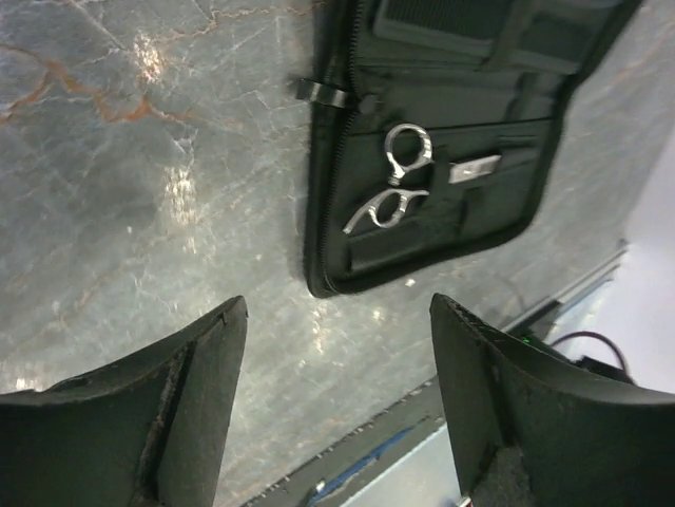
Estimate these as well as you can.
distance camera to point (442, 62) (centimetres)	20.3
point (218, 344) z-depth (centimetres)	11.3
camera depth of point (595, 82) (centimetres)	33.5
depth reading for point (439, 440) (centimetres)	52.7
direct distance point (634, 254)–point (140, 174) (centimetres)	74.2
